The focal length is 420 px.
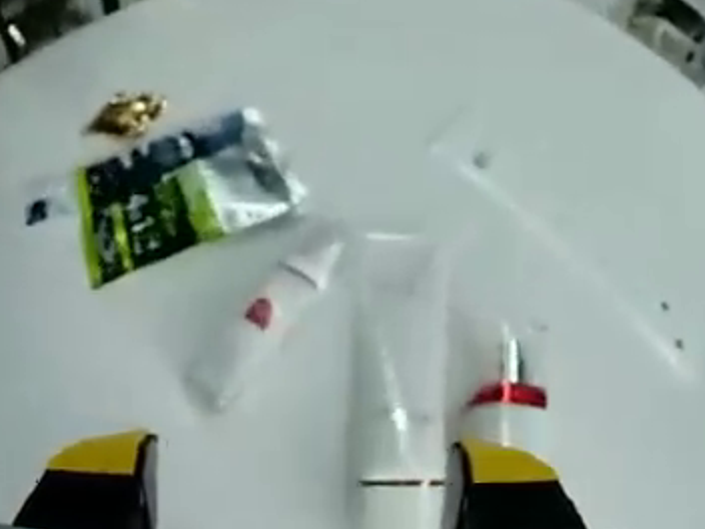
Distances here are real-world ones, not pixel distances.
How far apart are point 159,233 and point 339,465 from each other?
0.184m

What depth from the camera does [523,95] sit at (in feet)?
1.292

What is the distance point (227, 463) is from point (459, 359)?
0.143 meters

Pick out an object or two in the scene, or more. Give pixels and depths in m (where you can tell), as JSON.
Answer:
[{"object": "small red-banded bottle", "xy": [505, 383], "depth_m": 0.204}, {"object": "green sachet", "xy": [169, 199], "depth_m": 0.274}, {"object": "gold packet", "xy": [127, 111], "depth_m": 0.321}, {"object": "white tube", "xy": [395, 387], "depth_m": 0.226}, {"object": "clear strip", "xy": [561, 247]}]

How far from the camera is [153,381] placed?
212 millimetres

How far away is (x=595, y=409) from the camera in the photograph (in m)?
0.233

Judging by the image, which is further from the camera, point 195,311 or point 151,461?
point 195,311

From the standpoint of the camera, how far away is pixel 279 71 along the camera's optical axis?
1.204 feet

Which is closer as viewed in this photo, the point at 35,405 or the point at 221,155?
the point at 35,405

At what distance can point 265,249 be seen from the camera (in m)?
0.265

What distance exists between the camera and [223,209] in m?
0.274

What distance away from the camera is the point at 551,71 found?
0.435 meters

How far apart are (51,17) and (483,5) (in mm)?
2129

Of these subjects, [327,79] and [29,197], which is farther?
[327,79]

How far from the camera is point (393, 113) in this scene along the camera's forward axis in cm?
34.9

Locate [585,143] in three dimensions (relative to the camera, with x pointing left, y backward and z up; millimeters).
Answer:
(-238, -368, 116)

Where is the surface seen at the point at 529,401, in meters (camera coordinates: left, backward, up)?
(-0.091, -0.195, -0.069)

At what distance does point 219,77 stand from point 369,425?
32.5 centimetres
